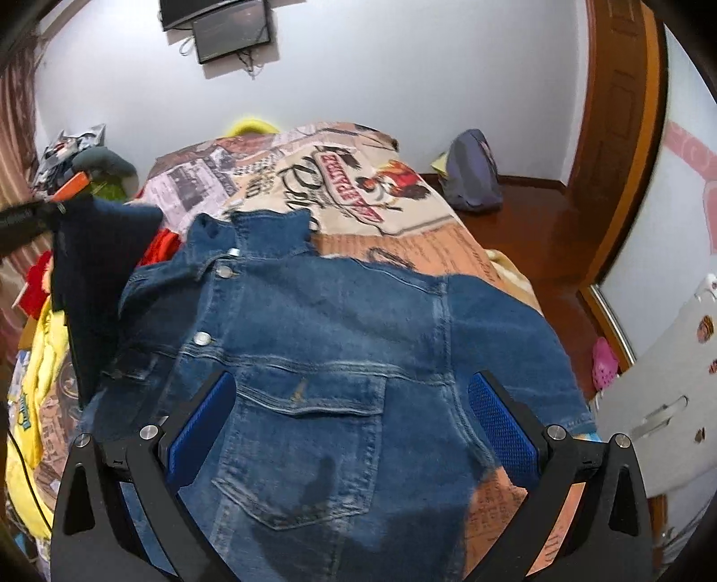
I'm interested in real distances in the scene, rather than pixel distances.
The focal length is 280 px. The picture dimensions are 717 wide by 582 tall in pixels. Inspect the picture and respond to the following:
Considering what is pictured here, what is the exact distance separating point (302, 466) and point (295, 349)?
0.373 feet

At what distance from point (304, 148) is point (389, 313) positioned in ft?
1.618

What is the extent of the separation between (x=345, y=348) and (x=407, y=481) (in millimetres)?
133

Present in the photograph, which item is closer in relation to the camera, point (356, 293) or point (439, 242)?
point (356, 293)

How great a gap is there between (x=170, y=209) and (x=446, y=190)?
128.5cm

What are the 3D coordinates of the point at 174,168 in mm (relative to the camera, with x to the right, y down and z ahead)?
(-480, -351, 589)

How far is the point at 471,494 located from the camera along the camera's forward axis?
0.141 metres

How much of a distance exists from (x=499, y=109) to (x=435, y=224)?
142.2cm

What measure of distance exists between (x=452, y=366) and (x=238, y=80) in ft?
5.081

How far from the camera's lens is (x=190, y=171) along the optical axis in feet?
1.936

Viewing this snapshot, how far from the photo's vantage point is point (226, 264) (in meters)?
0.325

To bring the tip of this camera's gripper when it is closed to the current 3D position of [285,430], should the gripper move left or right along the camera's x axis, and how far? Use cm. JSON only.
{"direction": "left", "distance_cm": 5.1}

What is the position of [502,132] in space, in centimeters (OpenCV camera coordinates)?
(92.9, -99.0, 127.2)

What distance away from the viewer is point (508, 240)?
1149 mm

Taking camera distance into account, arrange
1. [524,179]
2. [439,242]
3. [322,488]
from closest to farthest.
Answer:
[322,488] < [439,242] < [524,179]

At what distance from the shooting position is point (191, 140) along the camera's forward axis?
120.7 centimetres

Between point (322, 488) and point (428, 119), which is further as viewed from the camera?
point (428, 119)

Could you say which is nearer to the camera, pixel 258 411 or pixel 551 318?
pixel 258 411

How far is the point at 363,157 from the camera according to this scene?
1.907 ft

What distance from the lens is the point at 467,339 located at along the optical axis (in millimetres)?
236

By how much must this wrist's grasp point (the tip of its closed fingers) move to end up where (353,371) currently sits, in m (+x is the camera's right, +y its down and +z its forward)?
(0.003, 0.029, 0.105)

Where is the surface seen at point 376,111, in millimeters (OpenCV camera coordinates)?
(140, -970, 1218)

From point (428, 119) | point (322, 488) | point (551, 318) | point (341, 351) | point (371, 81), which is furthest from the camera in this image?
point (428, 119)

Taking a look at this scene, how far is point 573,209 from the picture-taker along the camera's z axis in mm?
1335

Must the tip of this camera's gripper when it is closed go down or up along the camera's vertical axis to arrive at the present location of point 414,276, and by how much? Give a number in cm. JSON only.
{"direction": "up", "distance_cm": 5.9}

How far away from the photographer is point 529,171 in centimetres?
145.2

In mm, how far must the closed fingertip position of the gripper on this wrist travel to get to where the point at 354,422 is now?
94
